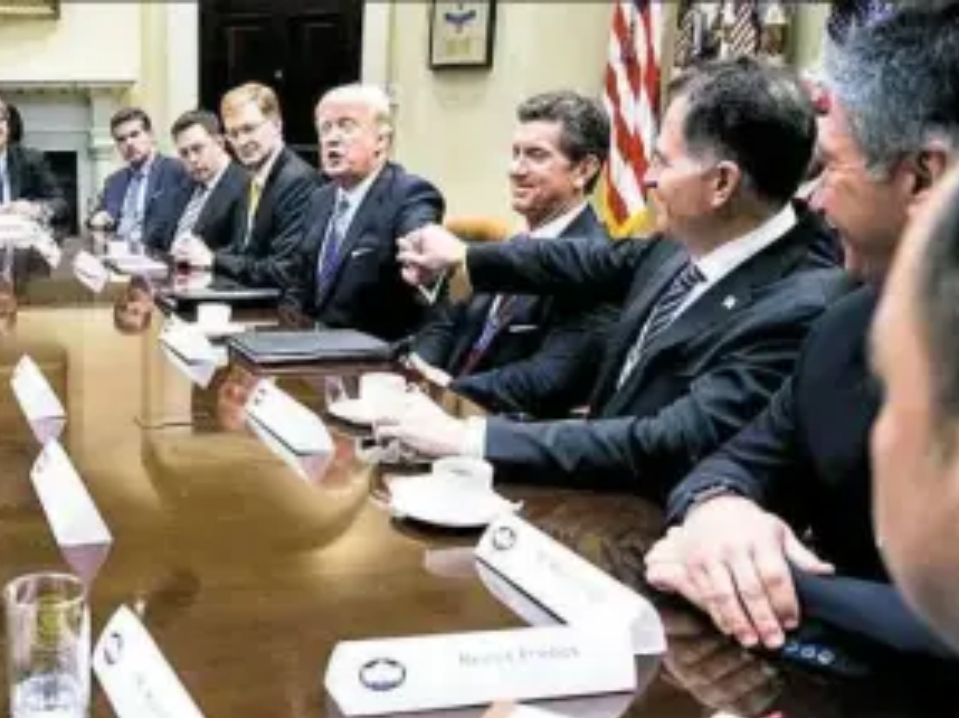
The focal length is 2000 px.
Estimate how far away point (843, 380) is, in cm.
184.7
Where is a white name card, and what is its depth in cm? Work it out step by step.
Pixel: (477, 669)
Opposite edges: (326, 679), (632, 659)
Size in pixels = √((632 - 326)² + (679 - 659)²) = 307 px
Real size ≈ 22.0 cm
Distance = focal length × real size / size in pixels = 2000 × 22.0 / 307 = 143.3 cm
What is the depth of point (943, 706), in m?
1.47
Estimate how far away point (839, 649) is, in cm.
153.4
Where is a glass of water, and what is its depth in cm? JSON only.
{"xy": [48, 662], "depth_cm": 141.6}
